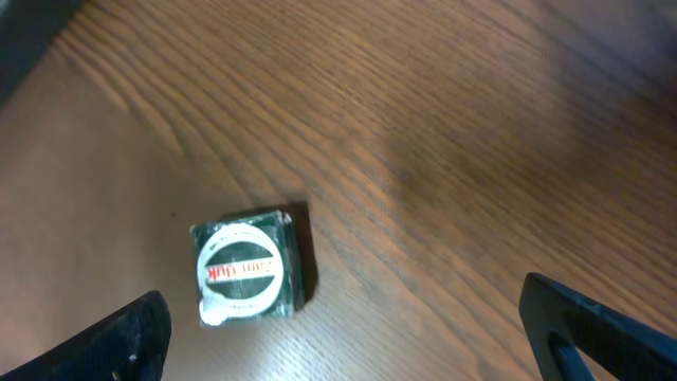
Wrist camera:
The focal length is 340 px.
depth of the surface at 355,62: 23.5cm
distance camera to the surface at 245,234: 21.0cm
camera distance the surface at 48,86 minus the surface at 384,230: 5.9cm
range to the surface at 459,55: 22.3cm
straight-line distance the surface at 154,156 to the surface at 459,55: 22.6cm
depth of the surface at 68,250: 25.6cm
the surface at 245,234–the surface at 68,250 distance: 15.5cm
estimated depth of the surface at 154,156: 25.3cm
